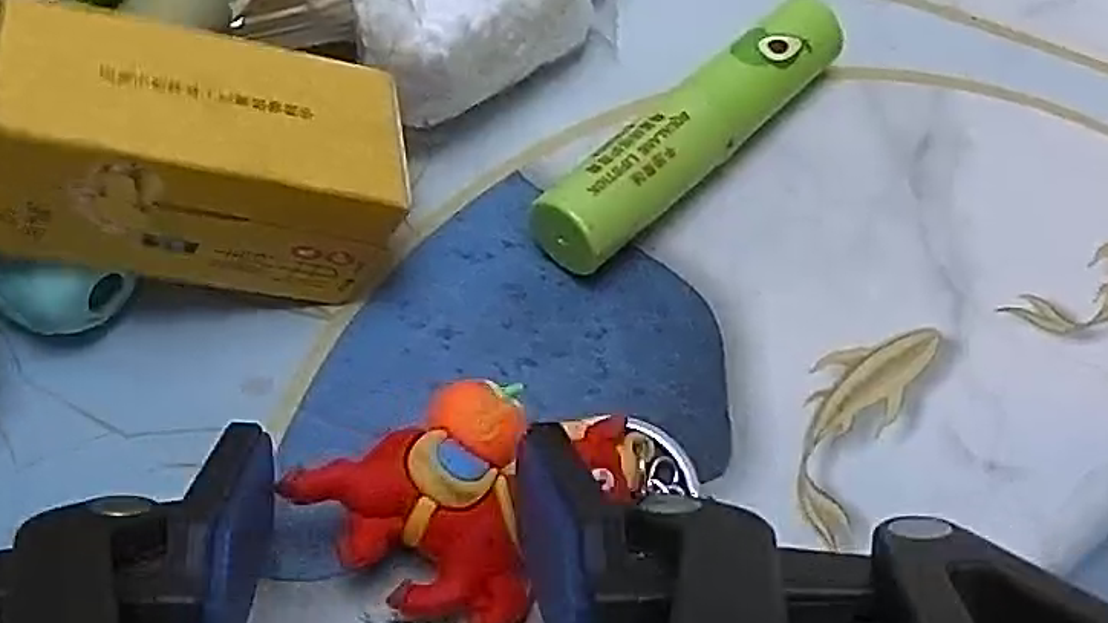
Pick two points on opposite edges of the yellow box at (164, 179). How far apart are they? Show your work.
Real size ≈ 4.1 cm
Endpoints: (145, 275), (195, 30)
Size in pixels = √((195 - 145)² + (275 - 30)²) = 250 px
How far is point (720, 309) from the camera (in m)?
0.202
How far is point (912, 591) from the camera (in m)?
0.078
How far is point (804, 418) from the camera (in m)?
0.188
